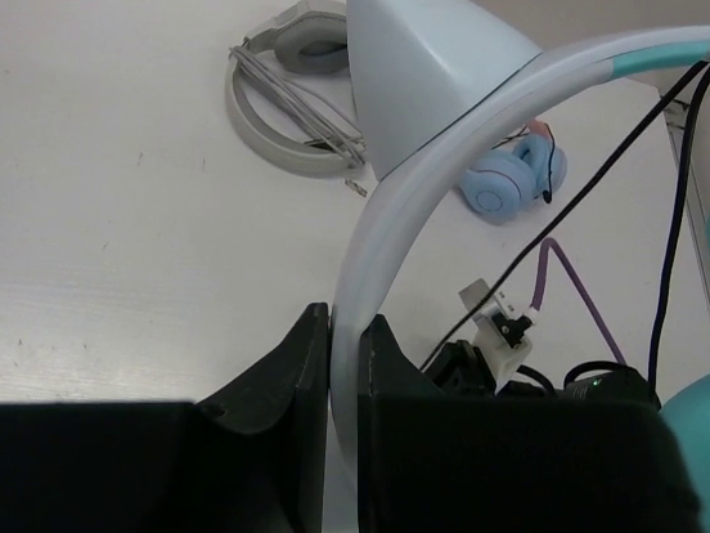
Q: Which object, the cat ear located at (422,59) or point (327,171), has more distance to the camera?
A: point (327,171)
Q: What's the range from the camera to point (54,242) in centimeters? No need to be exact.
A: 48
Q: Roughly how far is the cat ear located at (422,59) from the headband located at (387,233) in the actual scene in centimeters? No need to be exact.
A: 4
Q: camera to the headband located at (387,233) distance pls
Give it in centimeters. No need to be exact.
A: 12
